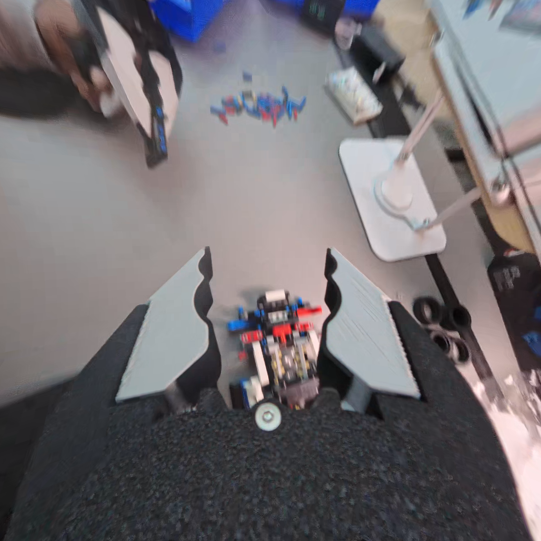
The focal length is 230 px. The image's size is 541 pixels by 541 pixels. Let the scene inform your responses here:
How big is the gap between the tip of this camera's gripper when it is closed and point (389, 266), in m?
0.287

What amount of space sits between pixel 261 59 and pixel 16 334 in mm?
531

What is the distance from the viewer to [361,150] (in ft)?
1.359

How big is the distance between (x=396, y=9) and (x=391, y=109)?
57.1 centimetres

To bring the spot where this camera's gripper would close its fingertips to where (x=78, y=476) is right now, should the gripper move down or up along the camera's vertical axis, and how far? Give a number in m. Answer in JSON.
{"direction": "down", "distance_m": 0.056}

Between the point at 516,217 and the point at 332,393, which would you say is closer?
the point at 332,393

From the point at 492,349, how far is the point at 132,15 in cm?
64.3

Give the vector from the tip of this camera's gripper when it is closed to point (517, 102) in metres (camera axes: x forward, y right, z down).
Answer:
(0.048, 0.218, -0.134)

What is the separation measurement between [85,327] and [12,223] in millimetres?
138

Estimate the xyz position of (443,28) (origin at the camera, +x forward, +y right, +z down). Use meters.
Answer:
(0.255, 0.195, -0.271)

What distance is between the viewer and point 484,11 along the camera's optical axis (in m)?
0.228

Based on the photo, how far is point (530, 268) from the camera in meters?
0.365

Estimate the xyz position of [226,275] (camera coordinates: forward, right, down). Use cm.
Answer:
(29.1, -5.6, 0.7)

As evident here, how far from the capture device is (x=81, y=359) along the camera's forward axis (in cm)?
22.8

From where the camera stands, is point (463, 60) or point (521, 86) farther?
point (463, 60)

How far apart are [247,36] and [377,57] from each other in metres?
0.267

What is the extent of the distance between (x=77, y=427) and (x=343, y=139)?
1.597ft

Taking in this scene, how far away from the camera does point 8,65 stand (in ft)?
0.864

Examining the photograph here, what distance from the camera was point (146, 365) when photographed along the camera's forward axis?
6.7 centimetres

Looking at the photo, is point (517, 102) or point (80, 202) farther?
point (80, 202)

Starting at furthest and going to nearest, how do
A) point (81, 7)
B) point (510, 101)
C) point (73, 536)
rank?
point (510, 101), point (81, 7), point (73, 536)

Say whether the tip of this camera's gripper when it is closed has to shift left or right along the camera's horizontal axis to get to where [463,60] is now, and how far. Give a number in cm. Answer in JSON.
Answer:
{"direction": "right", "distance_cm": 20.1}

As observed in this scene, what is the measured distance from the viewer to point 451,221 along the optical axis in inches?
17.12

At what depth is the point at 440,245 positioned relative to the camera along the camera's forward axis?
0.403 m

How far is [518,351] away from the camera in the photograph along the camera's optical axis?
1.252ft

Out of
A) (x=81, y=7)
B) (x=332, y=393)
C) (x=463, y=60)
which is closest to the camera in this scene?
(x=332, y=393)

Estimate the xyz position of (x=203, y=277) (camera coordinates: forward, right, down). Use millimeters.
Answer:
(104, -30, 3)
